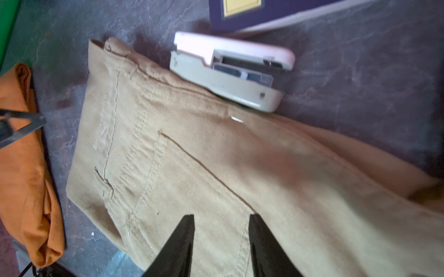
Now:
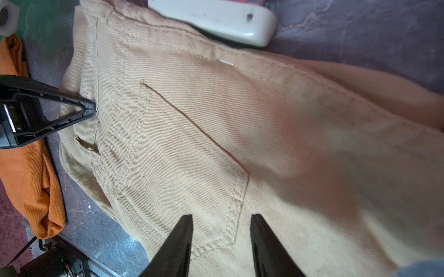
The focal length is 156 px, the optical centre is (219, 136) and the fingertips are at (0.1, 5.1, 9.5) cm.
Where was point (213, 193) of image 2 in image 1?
[225, 232]
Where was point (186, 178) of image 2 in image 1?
[199, 217]
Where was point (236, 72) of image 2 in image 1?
[247, 130]
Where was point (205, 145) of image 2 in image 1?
[218, 189]
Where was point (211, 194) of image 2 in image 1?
[223, 232]
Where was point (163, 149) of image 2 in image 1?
[178, 191]
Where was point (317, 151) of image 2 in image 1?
[318, 203]
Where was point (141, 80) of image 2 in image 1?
[159, 129]
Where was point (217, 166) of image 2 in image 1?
[229, 208]
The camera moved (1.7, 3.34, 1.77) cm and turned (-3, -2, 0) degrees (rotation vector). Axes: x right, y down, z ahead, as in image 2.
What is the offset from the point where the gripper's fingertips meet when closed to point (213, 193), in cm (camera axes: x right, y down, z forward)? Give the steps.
Match in image 1: (225, 232)
Lens distortion: small, but non-square pixels can throw off triangulation
Estimated depth ≈ 13.5 cm
Right of the camera ≈ -0.5 cm
Down from the camera ≈ 4.6 cm
From the fingertips = (right, down, depth) − fingertips = (-0.5, 4.6, 13.5) − (0.1, 5.1, 9.5) = (-0.6, -0.5, 4.0) cm
Between the fingers? no
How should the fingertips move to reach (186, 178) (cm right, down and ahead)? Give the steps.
Match in image 1: (199, 217)
Lens distortion: small, but non-square pixels can throw off triangulation
Estimated depth ≈ 14.1 cm
Right of the camera ≈ -3.0 cm
Down from the camera ≈ 3.5 cm
From the fingertips = (right, down, depth) − fingertips = (-3.0, 3.5, 14.1) − (0.1, 5.1, 9.5) = (-3.1, -1.6, 4.6) cm
Between the fingers? no
